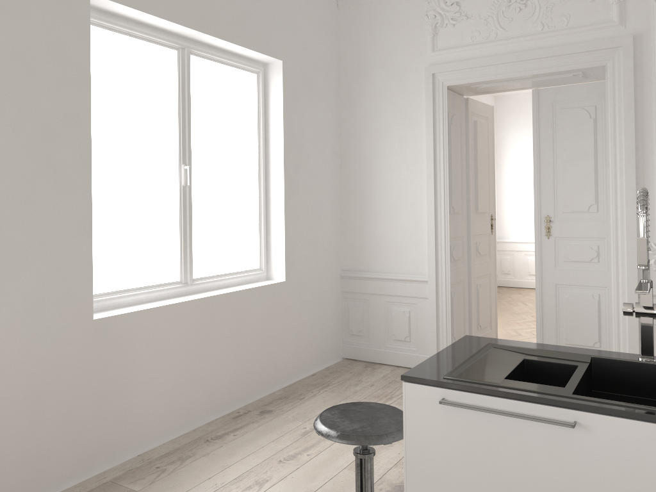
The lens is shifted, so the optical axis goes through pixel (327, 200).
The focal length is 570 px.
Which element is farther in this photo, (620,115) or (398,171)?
(398,171)

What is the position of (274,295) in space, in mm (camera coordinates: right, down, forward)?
(-417, 740, 4415)

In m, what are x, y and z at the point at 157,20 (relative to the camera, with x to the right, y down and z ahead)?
(-1.07, -1.12, 3.54)

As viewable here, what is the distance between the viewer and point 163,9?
11.5 feet

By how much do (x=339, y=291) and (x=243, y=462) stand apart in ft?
7.45

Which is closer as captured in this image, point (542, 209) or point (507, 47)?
point (507, 47)

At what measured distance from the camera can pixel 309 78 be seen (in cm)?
488

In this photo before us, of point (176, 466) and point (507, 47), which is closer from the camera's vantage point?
point (176, 466)

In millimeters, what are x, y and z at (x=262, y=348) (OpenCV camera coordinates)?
(-496, 1113, 4275)

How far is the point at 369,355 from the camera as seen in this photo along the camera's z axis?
5110 millimetres

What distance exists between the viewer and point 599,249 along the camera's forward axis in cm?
466

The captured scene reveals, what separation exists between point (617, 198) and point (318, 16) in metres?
2.86

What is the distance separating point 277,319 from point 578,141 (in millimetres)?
2883

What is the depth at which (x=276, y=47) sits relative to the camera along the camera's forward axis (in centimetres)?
449

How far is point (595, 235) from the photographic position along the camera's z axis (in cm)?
467

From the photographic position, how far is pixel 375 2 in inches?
201

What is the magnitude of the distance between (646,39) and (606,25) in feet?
0.94

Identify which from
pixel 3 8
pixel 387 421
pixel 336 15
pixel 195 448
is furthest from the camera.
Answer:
pixel 336 15

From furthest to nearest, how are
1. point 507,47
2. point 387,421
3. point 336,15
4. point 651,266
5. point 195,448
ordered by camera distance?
point 336,15 → point 507,47 → point 651,266 → point 195,448 → point 387,421

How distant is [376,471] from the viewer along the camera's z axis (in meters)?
3.02

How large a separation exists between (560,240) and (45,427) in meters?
4.01

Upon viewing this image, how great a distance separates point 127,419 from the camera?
10.6 feet

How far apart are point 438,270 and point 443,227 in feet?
1.21
